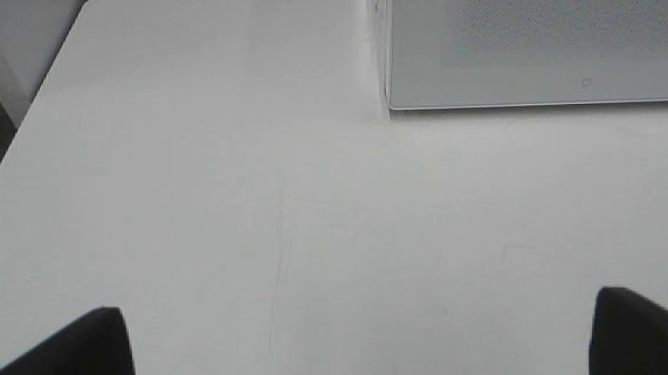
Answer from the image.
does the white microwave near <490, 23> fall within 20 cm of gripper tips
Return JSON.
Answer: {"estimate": false}
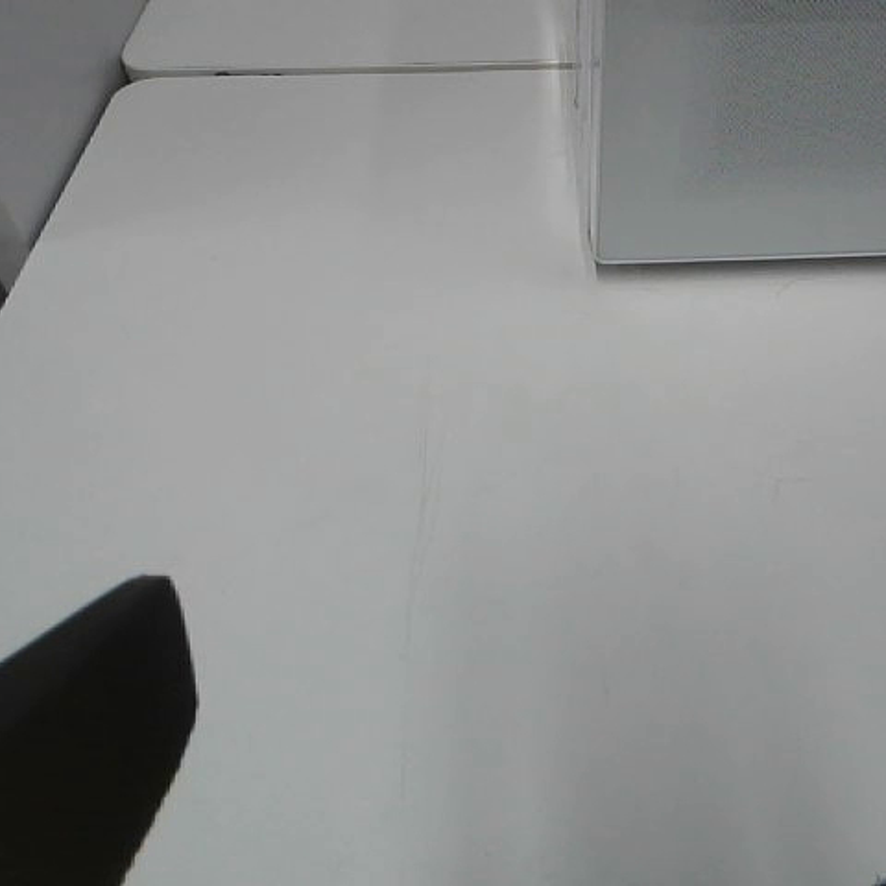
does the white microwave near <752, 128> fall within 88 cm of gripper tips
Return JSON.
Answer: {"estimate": true}
